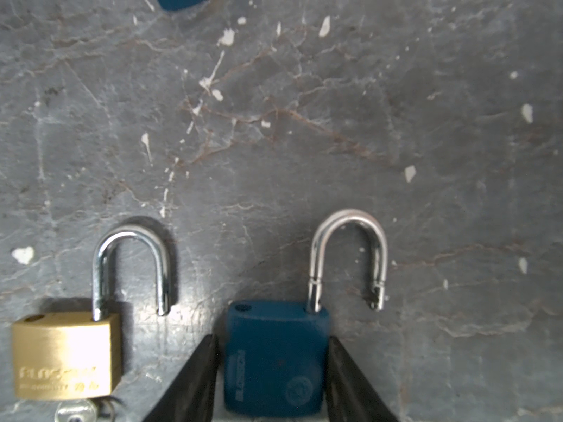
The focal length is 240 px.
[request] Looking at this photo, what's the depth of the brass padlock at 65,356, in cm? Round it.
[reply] About 8 centimeters.
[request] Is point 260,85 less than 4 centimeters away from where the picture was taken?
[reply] Nope.
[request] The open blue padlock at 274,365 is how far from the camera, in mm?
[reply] About 82 millimeters.
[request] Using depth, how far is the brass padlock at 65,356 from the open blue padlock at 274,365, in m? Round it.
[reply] About 0.08 meters.
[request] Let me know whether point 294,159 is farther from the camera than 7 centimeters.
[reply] Yep.
